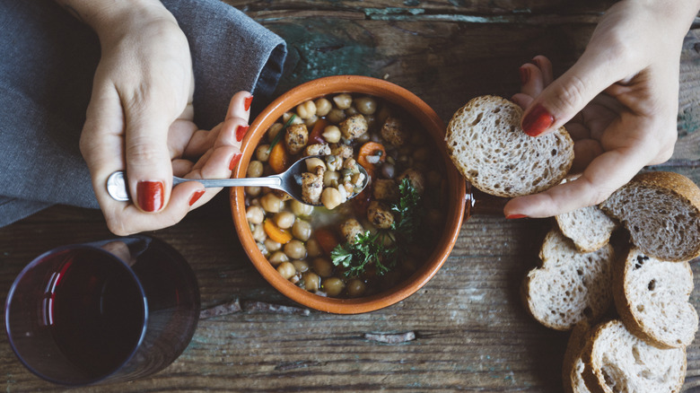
<question>Tell me how long the bread slice located at [505, 149] is, end to end. Use millimetres.</question>
<answer>78</answer>
<question>How far does the parsley sprig extend at its longest? Use millimetres.</question>
<answer>67</answer>
<question>From this photo, how wide is the chickpea soup? Use millimetres.</question>
<answer>131</answer>
<question>Edge to edge, how wide is the red wine? Use millimetres.</question>
<answer>67</answer>
<question>how wide would u say the terracotta bowl located at [426, 124] is
Use millimetres.</question>
<answer>143</answer>
